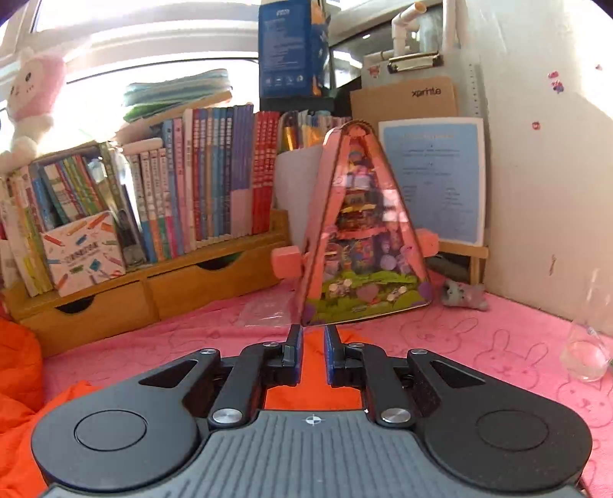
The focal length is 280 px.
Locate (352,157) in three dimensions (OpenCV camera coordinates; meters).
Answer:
(0.042, -0.115, 0.297)

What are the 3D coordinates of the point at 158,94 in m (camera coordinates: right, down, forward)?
(-0.273, -0.297, 0.387)

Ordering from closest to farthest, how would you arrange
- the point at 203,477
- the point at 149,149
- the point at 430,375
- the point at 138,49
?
1. the point at 203,477
2. the point at 430,375
3. the point at 149,149
4. the point at 138,49

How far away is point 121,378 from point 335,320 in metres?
0.282

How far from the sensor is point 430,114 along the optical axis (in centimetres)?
36.8

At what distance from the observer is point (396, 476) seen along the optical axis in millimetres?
40

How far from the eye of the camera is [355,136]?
0.942 feet

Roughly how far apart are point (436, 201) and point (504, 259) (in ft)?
0.452

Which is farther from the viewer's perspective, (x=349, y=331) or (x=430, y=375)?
(x=349, y=331)

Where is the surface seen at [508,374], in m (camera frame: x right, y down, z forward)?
(0.196, 0.112, 0.225)

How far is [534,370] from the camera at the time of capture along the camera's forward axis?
217 millimetres

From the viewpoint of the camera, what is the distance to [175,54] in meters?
0.453

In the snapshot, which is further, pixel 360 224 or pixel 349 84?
pixel 349 84

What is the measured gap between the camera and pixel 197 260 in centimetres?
41.2

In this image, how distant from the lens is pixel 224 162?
1.451ft

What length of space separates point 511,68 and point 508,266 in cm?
29.3

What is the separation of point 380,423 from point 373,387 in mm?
15

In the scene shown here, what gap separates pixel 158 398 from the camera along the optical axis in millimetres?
60

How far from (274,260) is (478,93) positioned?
0.383 meters

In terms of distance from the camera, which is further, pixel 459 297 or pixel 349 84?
pixel 349 84

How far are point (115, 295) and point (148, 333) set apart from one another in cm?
7.4

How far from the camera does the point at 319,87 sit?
0.445m

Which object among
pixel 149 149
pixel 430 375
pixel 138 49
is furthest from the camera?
pixel 138 49
